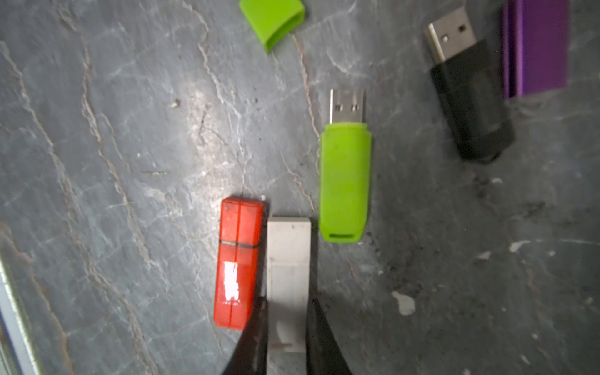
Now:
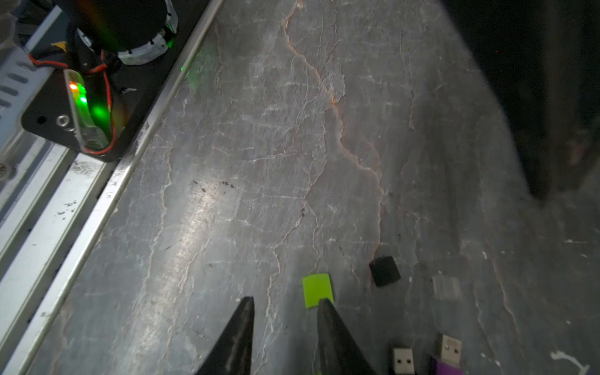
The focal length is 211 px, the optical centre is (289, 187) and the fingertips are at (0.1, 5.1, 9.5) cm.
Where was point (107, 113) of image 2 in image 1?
out of view
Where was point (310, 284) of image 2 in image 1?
[258, 10]
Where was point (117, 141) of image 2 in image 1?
out of view
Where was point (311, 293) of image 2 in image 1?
[264, 20]
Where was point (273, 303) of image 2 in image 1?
[222, 80]
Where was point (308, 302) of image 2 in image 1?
[263, 35]
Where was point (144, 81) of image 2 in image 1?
out of view
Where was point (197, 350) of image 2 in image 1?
[163, 190]
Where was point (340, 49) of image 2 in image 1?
out of view
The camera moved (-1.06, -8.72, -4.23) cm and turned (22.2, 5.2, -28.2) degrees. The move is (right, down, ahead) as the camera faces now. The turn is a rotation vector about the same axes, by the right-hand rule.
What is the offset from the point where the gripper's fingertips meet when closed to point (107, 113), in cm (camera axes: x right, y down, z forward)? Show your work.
In image 1: out of view, so can't triangulate
Depth by eye ≈ 14.5 cm
Right of the camera ≈ -12.5 cm
Down from the camera ≈ -4.8 cm
Offset = (right, down, depth) - fingertips = (-12.5, -4.8, 14.5) - (0.1, 5.1, 9.5) = (-12.6, -9.9, 5.0) cm
Would closing now pinch that exact spot? no
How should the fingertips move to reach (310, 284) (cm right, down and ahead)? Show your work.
In image 1: (258, 10)
Lens distortion: small
Without the rotation = (258, 10) rotated by (-22.2, -5.2, 28.2) degrees = (300, 118)
Shift in y = 118 - 284 = -166 px
Pixels from centre = 118 - 187 = -69 px
Depth = (focal length · move down - pixels from centre · move ahead) / shift = (211 · (-8.72) - (-69) · (-4.23)) / (-166) = (-1839.92 - 291.87) / (-166) = -2131.79 / (-166) = 12.8 cm
Right of the camera ≈ 1.3 cm
Down from the camera ≈ 5.5 cm
Offset = (right, down, depth) - fingertips = (1.3, 5.5, 12.8) - (0.1, 5.1, 9.5) = (1.2, 0.4, 3.3) cm
Would closing now pinch that exact spot? no
